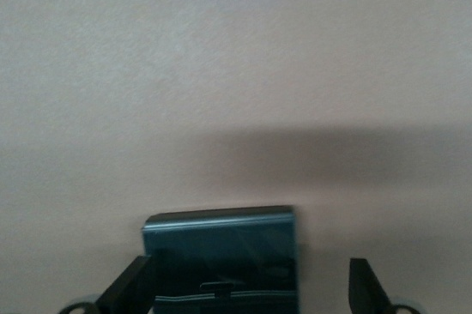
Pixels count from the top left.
(1) what's the side-to-side gap from the fingers to the black phone near (226, 273)
(Unit: inches) Reply in plain English.
Solution: Seen from the wrist camera, the black phone near (226, 273) is offset from the fingertips by 0.5 inches left.
